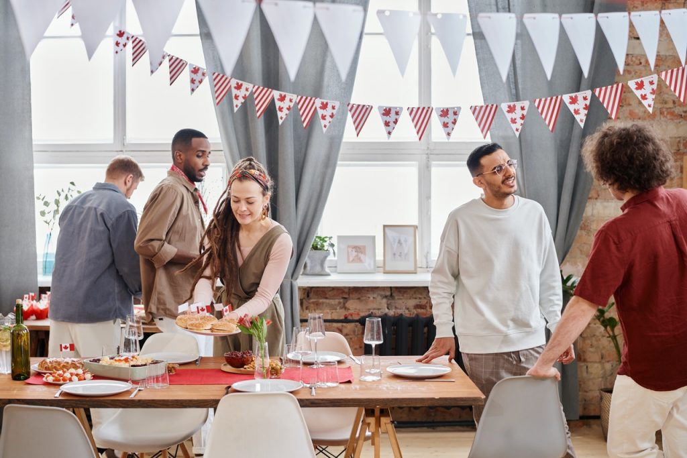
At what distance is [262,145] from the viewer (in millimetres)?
4270

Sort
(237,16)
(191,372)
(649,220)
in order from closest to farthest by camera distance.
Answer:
(649,220) → (191,372) → (237,16)

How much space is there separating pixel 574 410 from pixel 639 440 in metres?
2.31

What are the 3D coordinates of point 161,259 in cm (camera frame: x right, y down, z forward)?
(-90, 15, 341)

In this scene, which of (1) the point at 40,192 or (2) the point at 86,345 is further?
(1) the point at 40,192

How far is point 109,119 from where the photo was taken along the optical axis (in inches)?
182

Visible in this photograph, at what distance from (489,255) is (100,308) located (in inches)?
78.0

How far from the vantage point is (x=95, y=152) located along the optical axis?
4.57 m

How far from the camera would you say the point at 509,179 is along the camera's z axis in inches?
109

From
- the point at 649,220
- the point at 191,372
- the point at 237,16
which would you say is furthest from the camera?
the point at 237,16

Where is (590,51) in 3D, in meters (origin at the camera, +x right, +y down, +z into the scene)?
(1.33, -0.96, 3.71)

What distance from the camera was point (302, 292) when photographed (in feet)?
14.5

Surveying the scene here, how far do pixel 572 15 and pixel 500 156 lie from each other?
55.1 inches

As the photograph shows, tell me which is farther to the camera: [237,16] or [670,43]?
[670,43]

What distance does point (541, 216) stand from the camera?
285 centimetres

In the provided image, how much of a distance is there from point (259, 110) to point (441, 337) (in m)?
1.89

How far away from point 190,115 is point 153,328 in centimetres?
154

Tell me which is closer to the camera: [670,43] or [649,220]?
[649,220]

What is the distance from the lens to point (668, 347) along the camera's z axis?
2100 mm

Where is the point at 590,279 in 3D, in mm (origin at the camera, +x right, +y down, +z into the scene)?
(764, 158, 2131)

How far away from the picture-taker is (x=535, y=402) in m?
2.30

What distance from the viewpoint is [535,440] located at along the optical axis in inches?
92.1

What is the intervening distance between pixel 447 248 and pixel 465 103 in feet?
6.74
